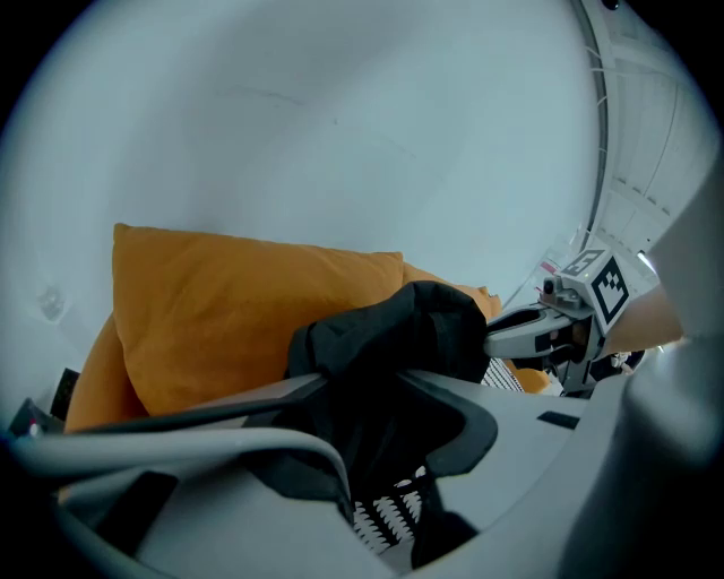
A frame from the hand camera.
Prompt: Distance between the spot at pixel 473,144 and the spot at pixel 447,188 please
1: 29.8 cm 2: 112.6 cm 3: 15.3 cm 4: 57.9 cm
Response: 3: 15.3 cm

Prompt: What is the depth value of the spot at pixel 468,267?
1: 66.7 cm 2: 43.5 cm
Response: 1: 66.7 cm

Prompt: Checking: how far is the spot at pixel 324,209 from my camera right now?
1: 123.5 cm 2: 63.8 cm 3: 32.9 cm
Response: 3: 32.9 cm

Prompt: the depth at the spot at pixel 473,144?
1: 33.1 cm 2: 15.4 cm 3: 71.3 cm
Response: 1: 33.1 cm

